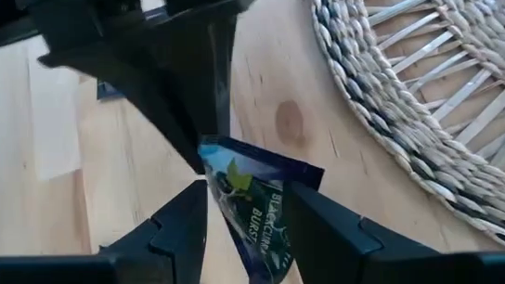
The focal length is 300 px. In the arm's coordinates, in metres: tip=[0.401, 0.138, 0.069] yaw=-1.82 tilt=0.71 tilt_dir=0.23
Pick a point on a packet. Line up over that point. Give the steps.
Packet: pixel (250, 172)
Spot straight below the gripper: (257, 193)
Offset right in the image ~ -0.002 m
Offset up in the image ~ 0.008 m
Image right, in the arm's axes = (cos(yaw), sin(yaw)) = (cos(-1.82), sin(-1.82)) = (-0.247, -0.969)
Image up, in the arm's axes = (-sin(yaw), cos(yaw)) = (0.969, -0.247)
Move = offset right * image right + offset up * image up = -0.002 * (-0.247, -0.969) + 0.008 * (0.969, -0.247) = (0.008, 0.000) m
Goal = tip + move = (0.401, 0.138) + (0.008, 0.000) = (0.409, 0.138) m
Length of the move = sqrt(0.008**2 + 0.000**2) = 0.008 m
Lined up before moving (within 0.02 m)? 0.008 < 0.02, so yes
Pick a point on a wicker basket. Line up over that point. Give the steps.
Wicker basket: pixel (415, 27)
Spot straight below the gripper: (257, 193)
Offset right in the image ~ 0.078 m
Offset up in the image ~ 0.095 m
Image right, in the arm's axes = (cos(yaw), sin(yaw)) = (cos(-1.82), sin(-1.82)) = (-0.247, -0.969)
Image up, in the arm's axes = (-sin(yaw), cos(yaw)) = (0.969, -0.247)
Move = offset right * image right + offset up * image up = 0.078 * (-0.247, -0.969) + 0.095 * (0.969, -0.247) = (0.073, -0.099) m
Goal = tip + move = (0.401, 0.138) + (0.073, -0.099) = (0.474, 0.039) m
Length of the move = sqrt(0.073**2 + (-0.099)**2) = 0.123 m
Lined up before moving (within 0.02 m)? 0.123 >= 0.02, so no
